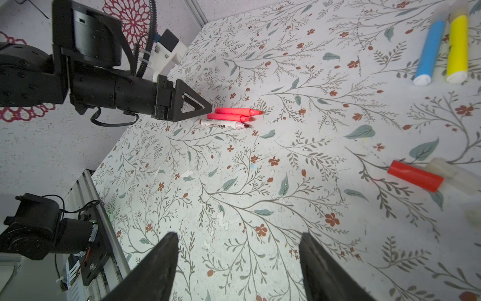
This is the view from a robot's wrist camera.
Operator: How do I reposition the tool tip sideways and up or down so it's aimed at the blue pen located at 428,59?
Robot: right by 24.7 centimeters; up by 8.4 centimeters
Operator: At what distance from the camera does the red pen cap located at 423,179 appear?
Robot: 16.4 centimeters
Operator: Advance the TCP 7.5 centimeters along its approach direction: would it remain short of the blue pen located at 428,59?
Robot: yes
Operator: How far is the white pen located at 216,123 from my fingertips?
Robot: 28.1 centimeters
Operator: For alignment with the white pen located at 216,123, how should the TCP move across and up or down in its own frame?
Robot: left by 4.3 centimeters; down by 3.2 centimeters
